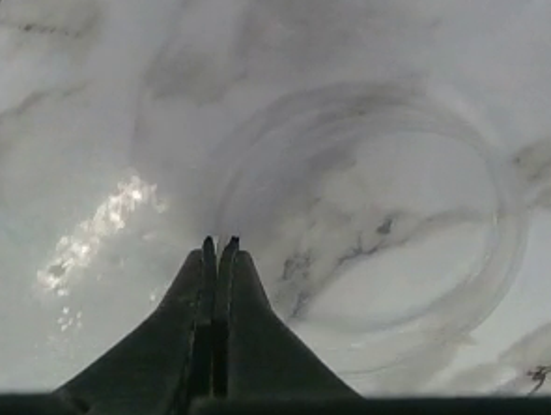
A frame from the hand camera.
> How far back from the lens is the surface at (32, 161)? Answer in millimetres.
The depth is 144 mm.
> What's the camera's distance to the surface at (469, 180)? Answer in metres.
That's 0.155 m.
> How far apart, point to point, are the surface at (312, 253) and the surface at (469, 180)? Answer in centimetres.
Around 3.7 cm.
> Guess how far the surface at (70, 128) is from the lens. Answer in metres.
Looks like 0.140 m.
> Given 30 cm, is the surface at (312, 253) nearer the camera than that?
yes
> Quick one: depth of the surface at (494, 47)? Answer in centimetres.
That's 13.9 cm.
